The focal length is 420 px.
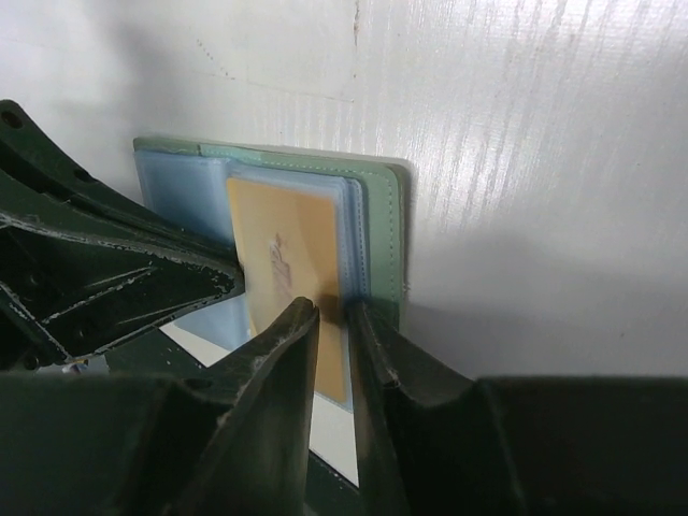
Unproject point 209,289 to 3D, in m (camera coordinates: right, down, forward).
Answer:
(-0.056, 0.015, 0.178)

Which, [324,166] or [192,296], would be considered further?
[192,296]

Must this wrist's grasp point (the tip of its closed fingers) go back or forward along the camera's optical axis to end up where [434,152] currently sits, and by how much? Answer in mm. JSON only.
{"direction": "back", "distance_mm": 30}

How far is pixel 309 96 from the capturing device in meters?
0.141

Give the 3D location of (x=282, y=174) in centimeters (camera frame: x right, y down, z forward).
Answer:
(-2.1, -2.9, 15.3)

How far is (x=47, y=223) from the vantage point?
0.499ft

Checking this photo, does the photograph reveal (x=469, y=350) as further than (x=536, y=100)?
Yes

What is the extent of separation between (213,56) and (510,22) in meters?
0.115

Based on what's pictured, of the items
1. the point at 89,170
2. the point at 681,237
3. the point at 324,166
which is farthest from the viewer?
the point at 89,170

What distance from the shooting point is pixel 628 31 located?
3.33 inches

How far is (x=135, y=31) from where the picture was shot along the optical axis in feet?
0.634

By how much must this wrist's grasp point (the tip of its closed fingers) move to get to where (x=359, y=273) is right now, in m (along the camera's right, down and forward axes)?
(0.009, -0.012, -0.005)

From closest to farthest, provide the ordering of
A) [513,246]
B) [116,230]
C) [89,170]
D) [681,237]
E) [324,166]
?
[681,237] → [513,246] → [324,166] → [116,230] → [89,170]

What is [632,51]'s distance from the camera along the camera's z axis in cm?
8.5

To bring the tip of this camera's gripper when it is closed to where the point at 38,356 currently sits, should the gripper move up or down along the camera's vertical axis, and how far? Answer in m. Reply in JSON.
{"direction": "down", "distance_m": 0.024}

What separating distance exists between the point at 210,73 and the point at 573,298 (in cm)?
15.4

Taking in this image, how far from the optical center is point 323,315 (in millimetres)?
159

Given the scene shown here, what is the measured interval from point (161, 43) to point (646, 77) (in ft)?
0.595

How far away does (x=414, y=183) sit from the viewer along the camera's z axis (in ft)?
0.414

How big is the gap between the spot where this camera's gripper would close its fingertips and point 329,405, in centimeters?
6.4

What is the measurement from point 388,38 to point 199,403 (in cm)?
11.1

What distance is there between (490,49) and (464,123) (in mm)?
18

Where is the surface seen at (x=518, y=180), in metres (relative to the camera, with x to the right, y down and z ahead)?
(0.045, -0.019, 0.107)

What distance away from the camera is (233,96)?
165 mm

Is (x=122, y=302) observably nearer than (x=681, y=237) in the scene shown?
No

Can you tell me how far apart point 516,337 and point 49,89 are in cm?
31.4

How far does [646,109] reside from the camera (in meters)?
0.087
